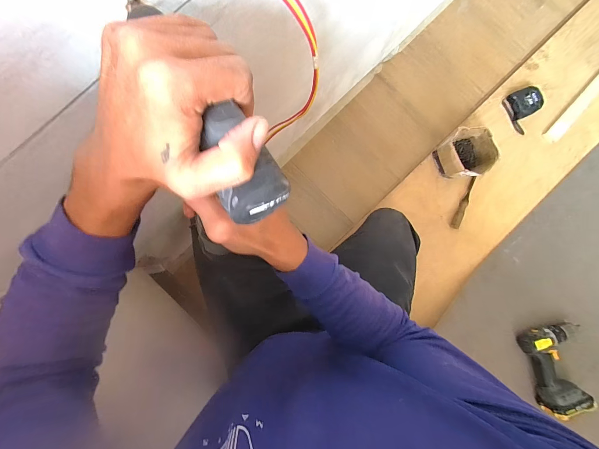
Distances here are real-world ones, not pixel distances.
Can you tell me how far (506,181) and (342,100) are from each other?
55.1cm

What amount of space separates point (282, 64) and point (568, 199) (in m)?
0.968

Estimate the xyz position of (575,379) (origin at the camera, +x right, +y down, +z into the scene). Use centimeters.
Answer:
(87.2, 48.8, 87.5)

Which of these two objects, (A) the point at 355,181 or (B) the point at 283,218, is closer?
(B) the point at 283,218

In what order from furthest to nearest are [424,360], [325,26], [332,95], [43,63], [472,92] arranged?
[472,92], [332,95], [325,26], [424,360], [43,63]

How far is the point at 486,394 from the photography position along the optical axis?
24.6 centimetres

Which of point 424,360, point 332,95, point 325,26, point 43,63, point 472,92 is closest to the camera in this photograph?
point 43,63

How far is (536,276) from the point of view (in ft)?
2.897

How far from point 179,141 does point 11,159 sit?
0.212 m

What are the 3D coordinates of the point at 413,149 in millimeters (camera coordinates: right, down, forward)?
(349, -229, 850)

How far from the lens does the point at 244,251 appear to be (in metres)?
0.237

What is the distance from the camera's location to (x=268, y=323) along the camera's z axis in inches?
21.44

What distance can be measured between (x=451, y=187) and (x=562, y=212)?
0.373m

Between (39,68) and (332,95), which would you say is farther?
(332,95)

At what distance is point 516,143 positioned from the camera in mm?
837

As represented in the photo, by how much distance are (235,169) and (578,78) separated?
1.217m

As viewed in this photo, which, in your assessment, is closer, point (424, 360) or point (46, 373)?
point (46, 373)

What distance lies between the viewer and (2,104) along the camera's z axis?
0.695 feet

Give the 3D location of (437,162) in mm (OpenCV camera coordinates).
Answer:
(403, -183, 812)

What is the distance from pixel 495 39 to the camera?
89.5 cm

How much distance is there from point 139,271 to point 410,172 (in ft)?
2.613

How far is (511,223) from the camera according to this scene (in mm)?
827

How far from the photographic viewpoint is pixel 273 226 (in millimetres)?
249
